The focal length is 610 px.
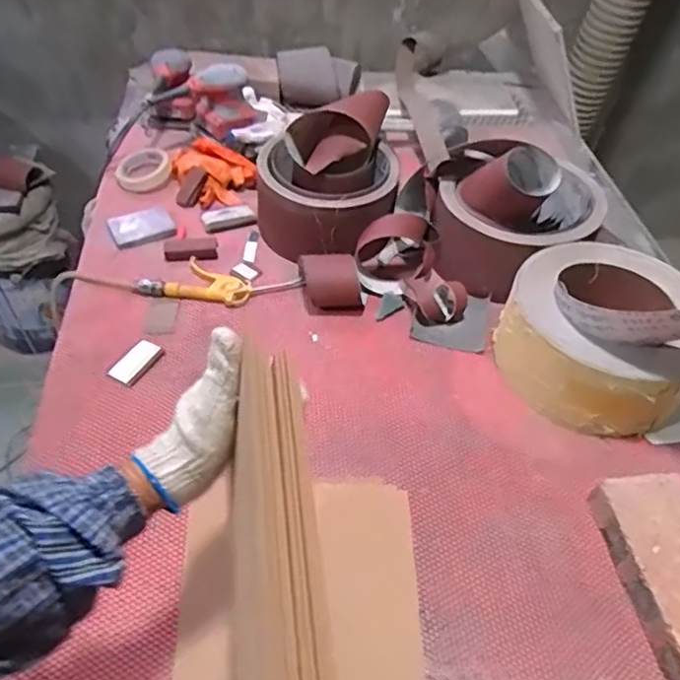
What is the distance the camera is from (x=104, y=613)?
57.3cm

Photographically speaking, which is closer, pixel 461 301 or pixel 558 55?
pixel 461 301

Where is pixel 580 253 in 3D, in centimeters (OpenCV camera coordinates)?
(32.9, -11.5, 85.3)

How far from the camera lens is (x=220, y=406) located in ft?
1.372

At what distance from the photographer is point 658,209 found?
215.0 cm

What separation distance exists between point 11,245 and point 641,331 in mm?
1396

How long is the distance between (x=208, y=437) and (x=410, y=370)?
455 millimetres

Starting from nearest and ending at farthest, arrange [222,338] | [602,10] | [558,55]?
[222,338] < [558,55] < [602,10]

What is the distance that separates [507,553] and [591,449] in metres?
0.186

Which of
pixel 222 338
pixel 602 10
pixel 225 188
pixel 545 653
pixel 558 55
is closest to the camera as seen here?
pixel 222 338

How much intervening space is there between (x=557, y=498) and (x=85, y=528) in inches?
21.30

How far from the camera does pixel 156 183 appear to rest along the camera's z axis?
3.569ft

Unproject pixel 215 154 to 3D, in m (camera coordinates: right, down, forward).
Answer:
(-0.226, -0.331, 1.115)

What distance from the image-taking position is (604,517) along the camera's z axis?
0.682 m

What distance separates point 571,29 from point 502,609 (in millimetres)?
1590

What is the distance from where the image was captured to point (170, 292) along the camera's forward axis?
2.918 feet

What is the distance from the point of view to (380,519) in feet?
2.128

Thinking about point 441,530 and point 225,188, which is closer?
point 441,530

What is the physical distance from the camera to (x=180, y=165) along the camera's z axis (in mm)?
1084

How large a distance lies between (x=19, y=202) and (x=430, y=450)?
1.208 metres

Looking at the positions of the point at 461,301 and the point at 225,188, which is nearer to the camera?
the point at 461,301

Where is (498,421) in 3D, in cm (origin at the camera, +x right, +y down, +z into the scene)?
(20.0, 10.5, 77.2)

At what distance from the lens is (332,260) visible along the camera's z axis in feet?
2.856
